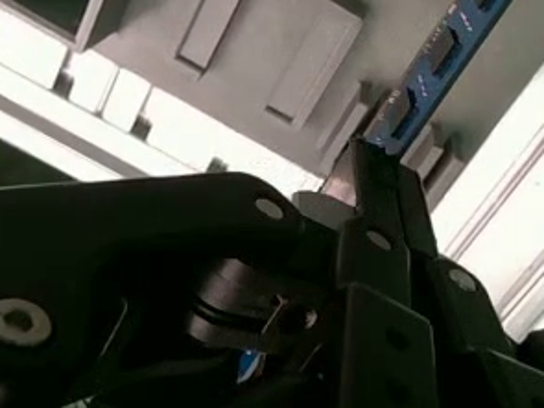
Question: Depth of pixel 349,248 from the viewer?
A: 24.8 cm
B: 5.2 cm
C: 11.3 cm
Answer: C

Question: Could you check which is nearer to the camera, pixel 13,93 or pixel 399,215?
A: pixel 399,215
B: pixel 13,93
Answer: A

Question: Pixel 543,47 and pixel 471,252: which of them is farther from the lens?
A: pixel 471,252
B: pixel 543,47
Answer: A

